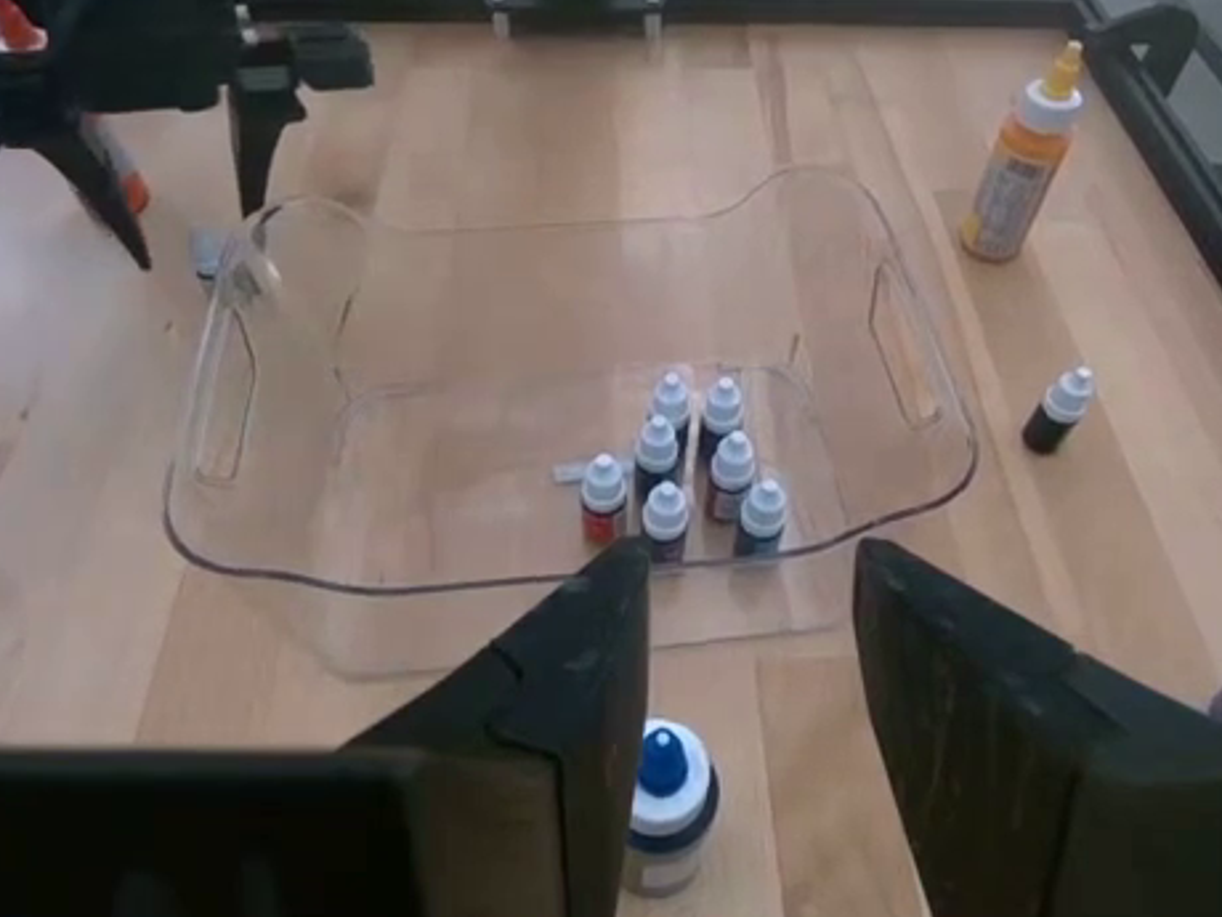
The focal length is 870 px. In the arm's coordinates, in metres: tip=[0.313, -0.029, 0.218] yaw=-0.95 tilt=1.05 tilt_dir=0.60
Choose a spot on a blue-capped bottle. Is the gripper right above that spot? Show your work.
Blue-capped bottle: pixel (665, 804)
Spot straight below the gripper: below the picture
Offset right in the picture ≈ -0.005 m
Offset up in the picture ≈ 0.021 m
Picture right, in the arm's axes = (cos(yaw), sin(yaw)) = (cos(-0.95), sin(-0.95)) = (0.582, -0.813)
Picture up, in the arm's axes = (-sin(yaw), cos(yaw)) = (0.813, 0.582)
Move = offset right × picture right + offset up × picture up = -0.005 × (0.582, -0.813) + 0.021 × (0.813, 0.582) = (0.014, 0.016) m
Goal = tip + move = (0.313, -0.029) + (0.014, 0.016) = (0.327, -0.013) m
Distance to move = √(0.014² + 0.016²) = 0.021 m
Lined up (within 0.02 m)? 0.021 ≥ 0.02, so no
